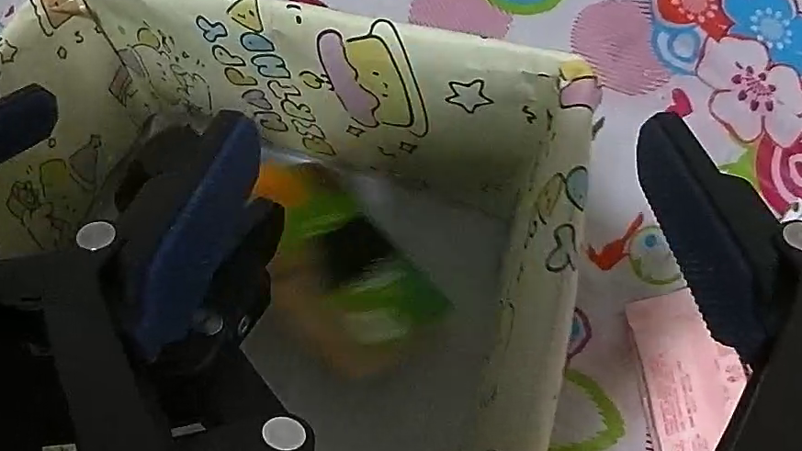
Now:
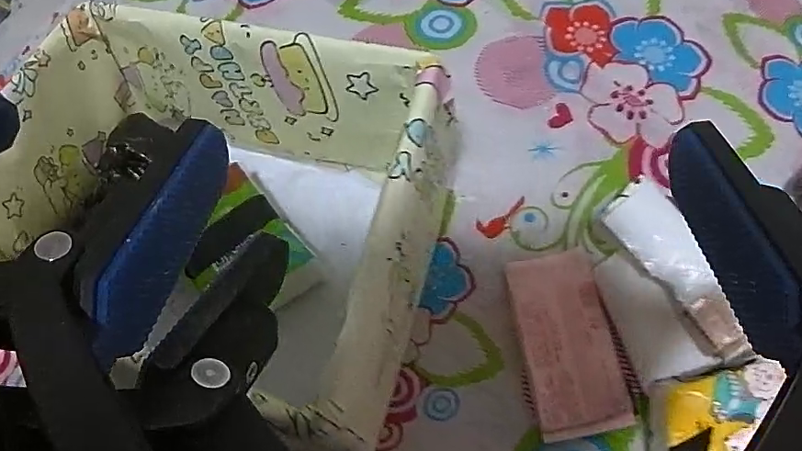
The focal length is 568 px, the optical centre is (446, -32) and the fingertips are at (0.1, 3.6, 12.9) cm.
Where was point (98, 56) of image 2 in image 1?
[85, 38]
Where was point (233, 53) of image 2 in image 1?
[275, 43]
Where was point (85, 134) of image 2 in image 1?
[74, 141]
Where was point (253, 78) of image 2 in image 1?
[303, 77]
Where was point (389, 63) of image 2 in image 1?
[514, 69]
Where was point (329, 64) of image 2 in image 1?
[423, 67]
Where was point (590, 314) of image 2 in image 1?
[726, 365]
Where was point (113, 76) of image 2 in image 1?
[106, 61]
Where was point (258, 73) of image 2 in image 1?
[312, 72]
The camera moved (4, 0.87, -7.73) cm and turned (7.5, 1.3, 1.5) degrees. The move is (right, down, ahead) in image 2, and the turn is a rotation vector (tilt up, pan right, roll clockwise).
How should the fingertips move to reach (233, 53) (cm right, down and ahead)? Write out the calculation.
Same point in image 1: (275, 43)
Lens distortion: small
Without the rotation = (275, 43) rotated by (-7.5, -1.3, -1.5) degrees = (259, 126)
Parallax in y = 126 - 53 = 73 px
Pixels from centre = 126 - (-32) = 158 px
Depth = (focal length · move down - pixels from centre · move ahead) / parallax = (568 · 0.87 - 158 · (-7.73)) / 73 = (494.16 - (-1221.34)) / 73 = 1715.5 / 73 = 23.5 cm
Right of the camera ≈ -9.3 cm
Down from the camera ≈ 3.7 cm
From the fingertips = (right, down, depth) - fingertips = (-9.3, 3.7, 23.5) - (0.1, 3.6, 12.9) = (-9.4, 0.1, 10.6) cm
Between the fingers? no
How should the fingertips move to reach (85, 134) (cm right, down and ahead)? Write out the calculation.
Same point in image 1: (74, 141)
Lens distortion: significant, but it mostly cancels in the depth
Without the rotation = (74, 141) rotated by (-7.5, -1.3, -1.5) degrees = (41, 240)
Parallax in y = 240 - 134 = 106 px
Pixels from centre = 240 - (-32) = 272 px
Depth = (focal length · move down - pixels from centre · move ahead) / parallax = (568 · 0.87 - 272 · (-7.73)) / 106 = (494.16 - (-2102.56)) / 106 = 2596.72 / 106 = 24.5 cm
Right of the camera ≈ -19.0 cm
Down from the camera ≈ 8.7 cm
From the fingertips = (right, down, depth) - fingertips = (-19.0, 8.7, 24.5) - (0.1, 3.6, 12.9) = (-19.1, 5.1, 11.6) cm
Between the fingers? no
